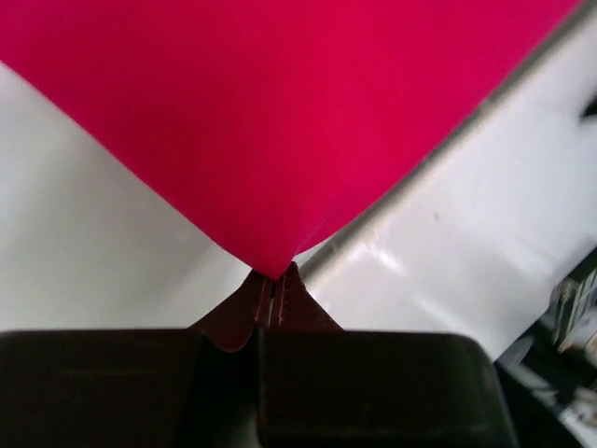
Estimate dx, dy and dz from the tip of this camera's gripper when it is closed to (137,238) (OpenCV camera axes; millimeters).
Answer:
(-67, -12, 22)

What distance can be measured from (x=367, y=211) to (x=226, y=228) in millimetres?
108

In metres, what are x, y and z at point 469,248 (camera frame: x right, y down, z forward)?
(0.171, 0.020, 0.349)

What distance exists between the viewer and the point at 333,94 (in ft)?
0.544

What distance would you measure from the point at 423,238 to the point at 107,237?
0.745 ft

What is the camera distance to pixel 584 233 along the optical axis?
0.546 metres

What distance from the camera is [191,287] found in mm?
203

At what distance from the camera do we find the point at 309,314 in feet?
0.291

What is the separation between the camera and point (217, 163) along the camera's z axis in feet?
0.522

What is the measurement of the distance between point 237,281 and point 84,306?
0.081 metres

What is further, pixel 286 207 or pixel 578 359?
pixel 578 359

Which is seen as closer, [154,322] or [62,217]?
[62,217]

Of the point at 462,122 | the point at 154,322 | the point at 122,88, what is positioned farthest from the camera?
the point at 462,122

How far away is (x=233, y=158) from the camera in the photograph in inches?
6.31

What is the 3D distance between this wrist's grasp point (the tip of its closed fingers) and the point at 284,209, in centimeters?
3.6

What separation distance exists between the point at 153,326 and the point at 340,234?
12.5 cm

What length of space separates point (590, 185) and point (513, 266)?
0.441 feet

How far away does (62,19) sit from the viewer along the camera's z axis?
0.113m

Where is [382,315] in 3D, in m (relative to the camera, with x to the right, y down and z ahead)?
(0.080, 0.076, 0.320)

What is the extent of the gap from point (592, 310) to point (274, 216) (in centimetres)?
96.6

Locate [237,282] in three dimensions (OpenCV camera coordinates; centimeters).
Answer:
(-3.2, 3.3, 22.0)

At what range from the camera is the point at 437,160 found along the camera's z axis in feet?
0.828

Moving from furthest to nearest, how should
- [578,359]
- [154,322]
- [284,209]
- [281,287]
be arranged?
[578,359]
[154,322]
[284,209]
[281,287]

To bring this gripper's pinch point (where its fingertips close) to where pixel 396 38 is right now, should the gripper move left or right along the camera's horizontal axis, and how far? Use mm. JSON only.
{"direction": "right", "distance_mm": 54}

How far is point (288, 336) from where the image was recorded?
0.034 m

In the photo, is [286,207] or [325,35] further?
[286,207]

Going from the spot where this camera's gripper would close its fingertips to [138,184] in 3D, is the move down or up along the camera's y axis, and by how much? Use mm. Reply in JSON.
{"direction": "up", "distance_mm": 35}
